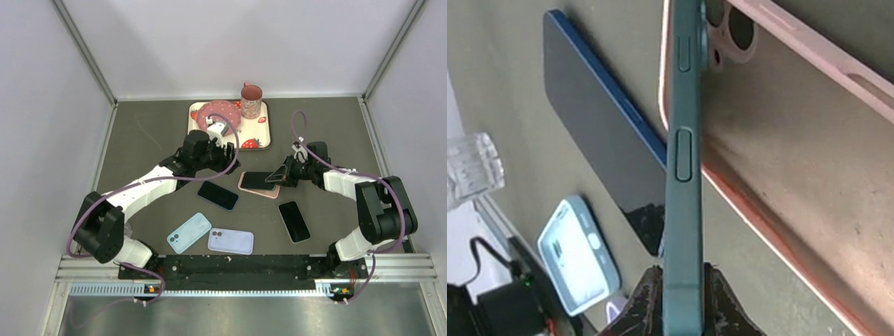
1. How far away from the viewer does the teal phone @ (x=683, y=182) sit? Roughly is fine.
The teal phone @ (x=683, y=182) sits 12 centimetres from the camera.
2. How far away from the viewer does the surface at (x=748, y=182) sit? Roughly is fine.
The surface at (x=748, y=182) sits 22 centimetres from the camera.
3. How far away from the viewer does the open pink phone case @ (x=862, y=226) sit? Roughly is fine.
The open pink phone case @ (x=862, y=226) sits 18 centimetres from the camera.
